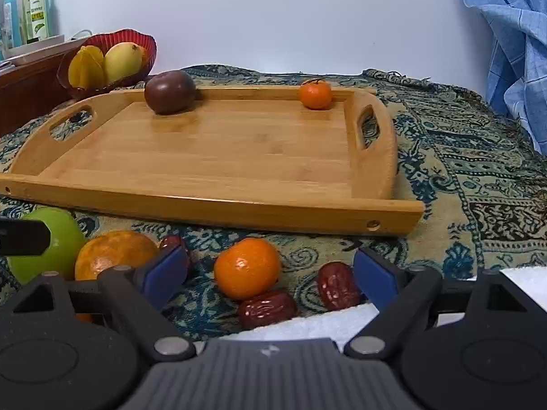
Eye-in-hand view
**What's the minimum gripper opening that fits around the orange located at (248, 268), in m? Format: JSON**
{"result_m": 0.036}

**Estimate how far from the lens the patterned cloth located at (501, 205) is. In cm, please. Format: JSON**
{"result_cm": 23.0}

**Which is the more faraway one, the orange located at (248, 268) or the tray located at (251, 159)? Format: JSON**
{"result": "tray"}

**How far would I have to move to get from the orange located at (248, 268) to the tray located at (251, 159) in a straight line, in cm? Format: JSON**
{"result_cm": 13.9}

